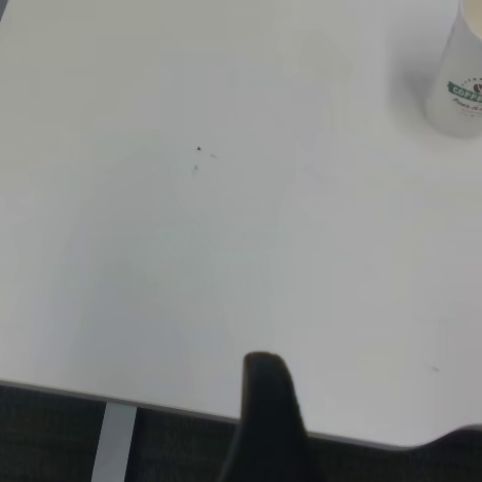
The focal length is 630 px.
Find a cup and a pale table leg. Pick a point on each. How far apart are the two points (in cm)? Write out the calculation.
Cup: at (458, 100), depth ≈ 53.7 cm
Pale table leg: at (109, 473), depth ≈ 116.2 cm
Offset in the image plane ≈ 63.9 cm
Depth offset = 116.2 − 53.7 = 62.5 cm
Straight-line distance = √(offset in the image plane² + depth offset²) = √(63.9² + 62.5²) = 89.4 cm
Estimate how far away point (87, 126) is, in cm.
58.1
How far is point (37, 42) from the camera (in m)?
0.626
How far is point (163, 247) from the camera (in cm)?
52.5
